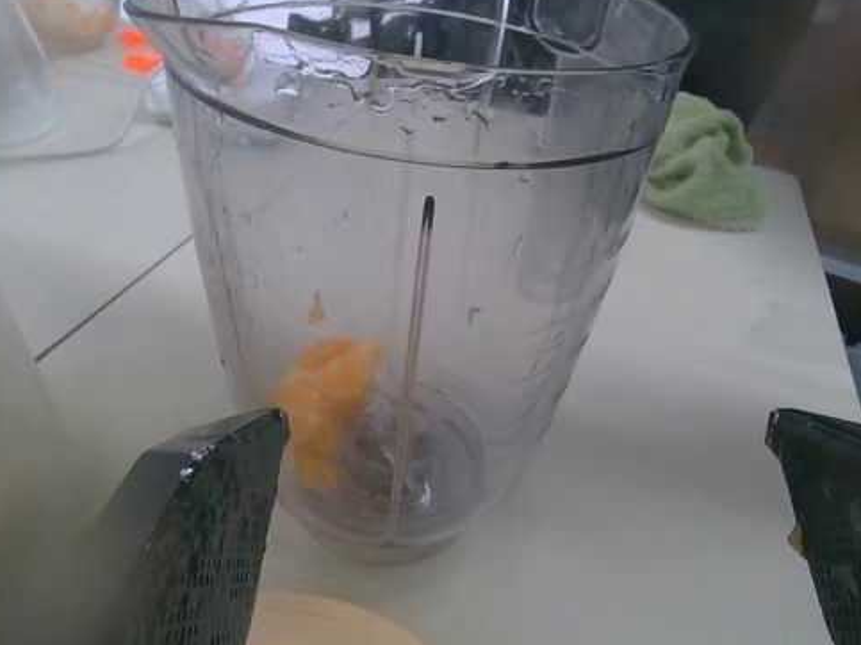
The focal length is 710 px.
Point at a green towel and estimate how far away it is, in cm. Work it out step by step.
Pixel: (697, 179)
Edges: (697, 219), (733, 115)
Size in pixels = sqrt((733 - 697)**2 + (219 - 115)**2) = 110 px
Real size ~ 7.6 cm
Distance = focal length * real size / size in pixels = 710 * 7.6 / 110 = 49.1 cm
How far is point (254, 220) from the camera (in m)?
0.15
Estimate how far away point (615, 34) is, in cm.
20.1
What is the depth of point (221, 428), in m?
0.09
